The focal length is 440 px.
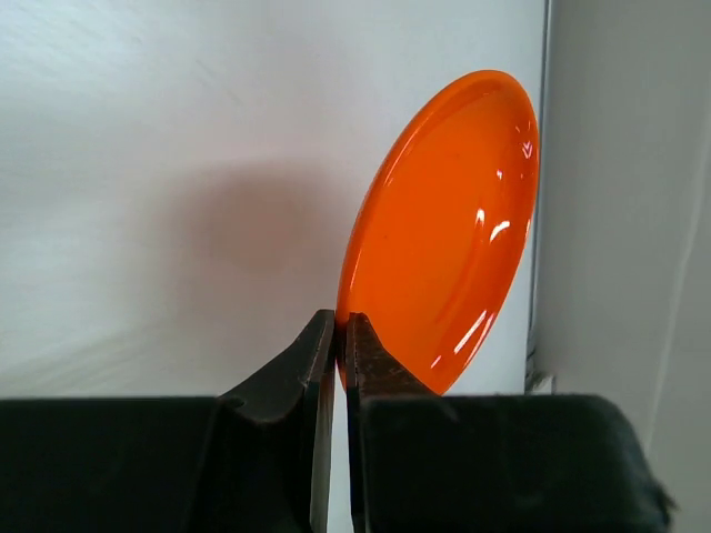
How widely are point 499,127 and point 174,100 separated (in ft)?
0.499

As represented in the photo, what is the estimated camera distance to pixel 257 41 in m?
0.232

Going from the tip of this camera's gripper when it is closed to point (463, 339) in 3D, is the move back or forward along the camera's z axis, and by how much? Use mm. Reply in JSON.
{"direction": "forward", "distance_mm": 67}

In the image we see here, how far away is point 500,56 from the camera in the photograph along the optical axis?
0.410 m

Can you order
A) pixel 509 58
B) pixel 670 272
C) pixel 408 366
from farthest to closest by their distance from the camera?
pixel 670 272 > pixel 509 58 > pixel 408 366

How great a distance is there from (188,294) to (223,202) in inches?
2.08

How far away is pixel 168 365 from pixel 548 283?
0.529 m

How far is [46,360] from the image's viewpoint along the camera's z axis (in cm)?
18.8

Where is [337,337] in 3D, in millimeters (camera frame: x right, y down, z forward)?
(-7, 19, 132)

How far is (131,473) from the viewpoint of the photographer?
3.0 centimetres

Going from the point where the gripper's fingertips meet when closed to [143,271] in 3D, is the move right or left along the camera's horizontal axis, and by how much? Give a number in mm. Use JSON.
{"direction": "left", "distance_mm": 99}

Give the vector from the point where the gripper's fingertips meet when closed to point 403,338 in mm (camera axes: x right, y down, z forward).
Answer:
(25, 12, 35)

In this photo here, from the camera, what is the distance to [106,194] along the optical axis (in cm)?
19.4

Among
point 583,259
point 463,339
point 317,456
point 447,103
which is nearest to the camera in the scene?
point 317,456

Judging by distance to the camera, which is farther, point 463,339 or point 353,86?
point 353,86

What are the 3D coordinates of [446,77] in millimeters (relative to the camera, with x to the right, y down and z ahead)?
(72, -161, 355)

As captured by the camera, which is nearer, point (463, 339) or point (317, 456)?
point (317, 456)

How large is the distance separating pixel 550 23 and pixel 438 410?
0.575 m

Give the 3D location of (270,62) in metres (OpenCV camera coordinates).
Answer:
(-0.049, -0.117, 0.241)

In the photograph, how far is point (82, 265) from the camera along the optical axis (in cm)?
19.2

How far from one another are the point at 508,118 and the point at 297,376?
0.502 feet

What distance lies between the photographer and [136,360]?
0.709 feet

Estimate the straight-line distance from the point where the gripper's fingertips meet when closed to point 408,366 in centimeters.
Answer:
5.4

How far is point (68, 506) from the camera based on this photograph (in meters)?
0.029

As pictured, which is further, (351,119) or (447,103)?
(351,119)

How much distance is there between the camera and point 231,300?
0.249 meters

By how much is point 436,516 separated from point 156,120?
0.724 ft
